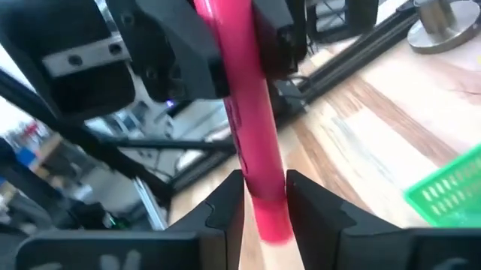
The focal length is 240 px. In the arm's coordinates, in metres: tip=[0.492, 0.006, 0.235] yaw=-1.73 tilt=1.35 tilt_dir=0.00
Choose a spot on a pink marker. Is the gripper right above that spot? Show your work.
Pink marker: pixel (226, 14)
Going straight down, the gripper lands at: (265, 177)
Error right in the picture: about 0.026 m (measured in the arm's xy plane; from this camera angle, the point appears left of the landing spot)
Error up in the picture: about 0.005 m
Picture right, in the arm's axes = (cos(yaw), sin(yaw)) = (cos(-1.73), sin(-1.73)) = (-0.159, -0.987)
Picture up, in the arm's axes = (-sin(yaw), cos(yaw)) = (0.987, -0.159)
Move = error right * picture right + error up * picture up = 0.026 * (-0.159, -0.987) + 0.005 * (0.987, -0.159) = (0.001, -0.026) m
Goal = tip + move = (0.492, 0.006) + (0.001, -0.026) = (0.493, -0.020) m
Distance to move = sqrt(0.001^2 + (-0.026)^2) = 0.026 m
Lined up (within 0.02 m)? 0.026 >= 0.02, so no
